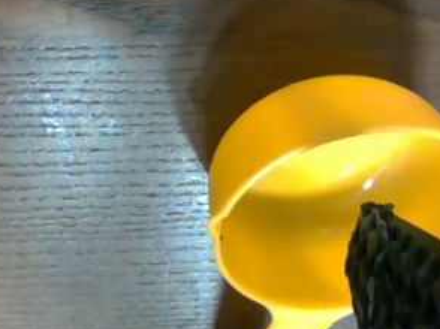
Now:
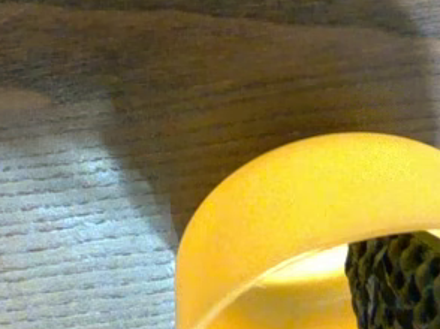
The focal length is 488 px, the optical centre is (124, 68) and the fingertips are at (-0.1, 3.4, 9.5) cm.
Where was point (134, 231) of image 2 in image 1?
[175, 143]
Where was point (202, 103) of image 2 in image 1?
[245, 46]
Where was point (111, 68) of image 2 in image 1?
[182, 10]
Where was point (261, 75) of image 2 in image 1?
[292, 29]
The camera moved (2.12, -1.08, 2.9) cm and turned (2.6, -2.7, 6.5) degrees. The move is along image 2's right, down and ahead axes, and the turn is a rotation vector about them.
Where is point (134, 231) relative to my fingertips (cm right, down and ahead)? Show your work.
In image 1: (175, 143)
Lens distortion: small
Corrected for the turn = (175, 143) rotated by (-2.6, 2.7, -6.5) degrees = (208, 159)
Shift in x = 208 − 134 = 74 px
Pixels from centre = 208 − 124 = 84 px
Depth = (focal length × move right − pixels from centre × move ahead) ÷ shift = (488 × 2.12 − 84 × 2.9) ÷ 74 = (1034.56 − 243.6) ÷ 74 = 790.96 ÷ 74 = 10.7 cm
Right of the camera = (x − centre x) × depth ÷ focal length = (134 − 124) × 10.7 ÷ 488 = 0.2 cm
Down from the camera = (y − centre y) × depth ÷ focal length = (231 − 68) × 10.7 ÷ 488 = 3.6 cm
From the fingertips = (right, down, depth) − fingertips = (0.2, 3.6, 10.7) − (-0.1, 3.4, 9.5) = (0.3, 0.2, 1.2) cm
Between the fingers? maybe
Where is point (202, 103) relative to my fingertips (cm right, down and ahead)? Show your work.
In image 1: (245, 46)
Lens distortion: small
Corrected for the turn = (245, 46) rotated by (-2.6, 2.7, -6.5) degrees = (267, 53)
Shift in x = 267 − 202 = 65 px
Pixels from centre = 267 − 124 = 143 px
Depth = (focal length × move right − pixels from centre × move ahead) ÷ shift = (488 × 2.12 − 143 × 2.9) ÷ 65 = (1034.56 − 414.7) ÷ 65 = 619.86 ÷ 65 = 9.5 cm
Right of the camera = (x − centre x) × depth ÷ focal length = (202 − 124) × 9.5 ÷ 488 = 1.5 cm
Down from the camera = (y − centre y) × depth ÷ focal length = (103 − 68) × 9.5 ÷ 488 = 0.7 cm
From the fingertips = (right, down, depth) − fingertips = (1.5, 0.7, 9.5) − (-0.1, 3.4, 9.5) = (1.6, -2.7, 0.0) cm
Between the fingers? no
